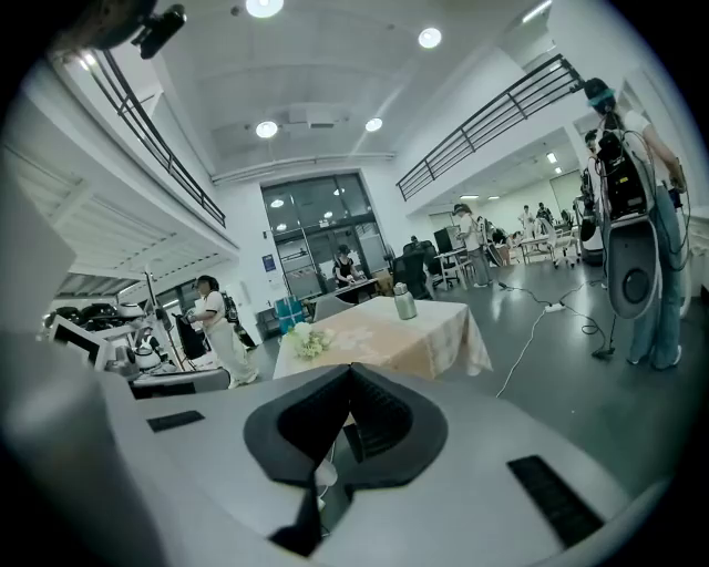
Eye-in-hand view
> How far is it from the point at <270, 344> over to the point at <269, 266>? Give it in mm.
2031 mm.
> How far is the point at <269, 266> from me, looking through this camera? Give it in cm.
416.5 cm.
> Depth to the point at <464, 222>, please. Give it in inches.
99.6 in.
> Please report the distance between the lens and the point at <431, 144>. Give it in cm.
375.2 cm.
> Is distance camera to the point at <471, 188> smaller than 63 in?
No.
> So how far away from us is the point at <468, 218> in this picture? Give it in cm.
245.8 cm.
